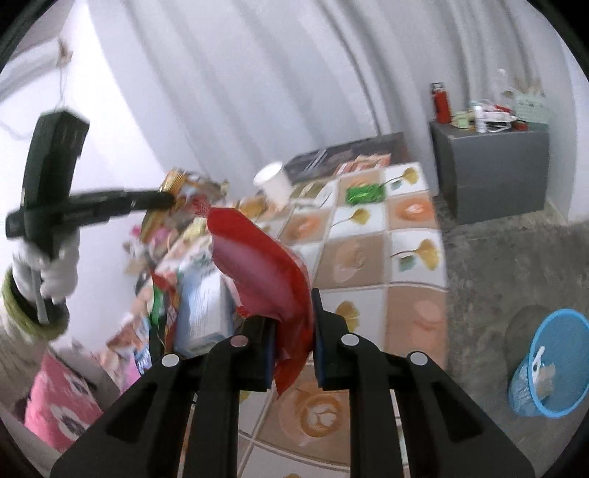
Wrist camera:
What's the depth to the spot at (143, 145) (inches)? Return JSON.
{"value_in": 40.6}

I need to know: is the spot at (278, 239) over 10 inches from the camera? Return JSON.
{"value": true}

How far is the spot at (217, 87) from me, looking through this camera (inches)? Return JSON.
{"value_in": 38.7}

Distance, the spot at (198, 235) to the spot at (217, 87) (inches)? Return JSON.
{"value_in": 35.9}

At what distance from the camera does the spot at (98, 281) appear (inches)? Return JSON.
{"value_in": 45.4}

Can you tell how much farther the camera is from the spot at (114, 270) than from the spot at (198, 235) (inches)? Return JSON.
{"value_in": 25.3}

